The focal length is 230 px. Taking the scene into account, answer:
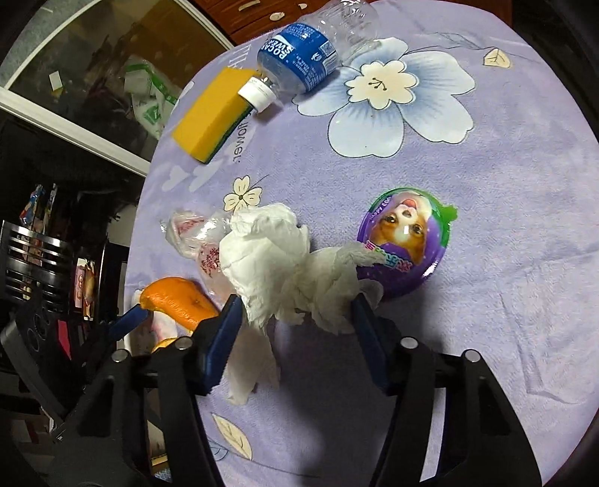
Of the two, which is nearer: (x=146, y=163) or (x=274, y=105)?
(x=274, y=105)

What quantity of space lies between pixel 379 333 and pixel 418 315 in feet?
0.156

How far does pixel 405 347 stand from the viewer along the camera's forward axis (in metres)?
0.069

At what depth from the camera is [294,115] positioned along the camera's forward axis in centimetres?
18.7

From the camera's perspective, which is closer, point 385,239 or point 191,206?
point 385,239

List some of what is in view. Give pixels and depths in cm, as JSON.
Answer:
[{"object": "crumpled white tissue", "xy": [277, 270], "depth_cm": 11.4}]

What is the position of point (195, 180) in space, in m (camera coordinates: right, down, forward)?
(-0.110, -0.067, 0.230)

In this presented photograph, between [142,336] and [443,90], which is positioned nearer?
[443,90]

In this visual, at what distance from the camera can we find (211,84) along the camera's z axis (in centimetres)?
21.5

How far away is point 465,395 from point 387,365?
0.103 ft

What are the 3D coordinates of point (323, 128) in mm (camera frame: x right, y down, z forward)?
(22, -91, 169)

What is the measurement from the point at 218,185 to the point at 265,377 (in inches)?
6.78

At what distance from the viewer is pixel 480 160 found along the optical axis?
0.357ft

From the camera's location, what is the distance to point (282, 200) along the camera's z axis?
0.170 m

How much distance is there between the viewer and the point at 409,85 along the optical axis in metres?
0.141

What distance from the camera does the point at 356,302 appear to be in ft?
0.347

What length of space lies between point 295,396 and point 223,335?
8.7 cm

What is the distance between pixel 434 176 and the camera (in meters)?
0.123
